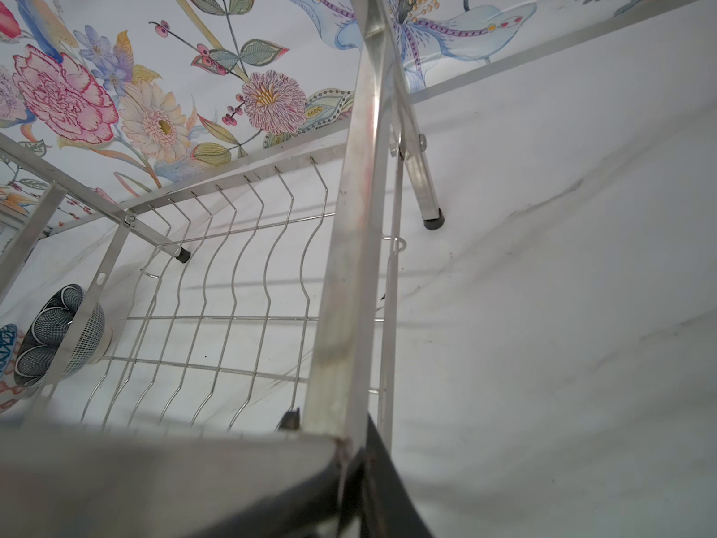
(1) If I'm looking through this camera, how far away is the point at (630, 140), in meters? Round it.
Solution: 0.23 meters.
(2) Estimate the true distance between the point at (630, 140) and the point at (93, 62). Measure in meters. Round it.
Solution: 0.56 meters.
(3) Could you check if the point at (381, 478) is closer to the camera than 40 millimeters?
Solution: No.
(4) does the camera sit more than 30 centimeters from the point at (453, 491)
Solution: No.
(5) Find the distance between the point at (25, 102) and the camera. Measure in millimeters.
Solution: 380 millimeters.
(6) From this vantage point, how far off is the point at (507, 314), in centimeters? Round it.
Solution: 21 centimeters.
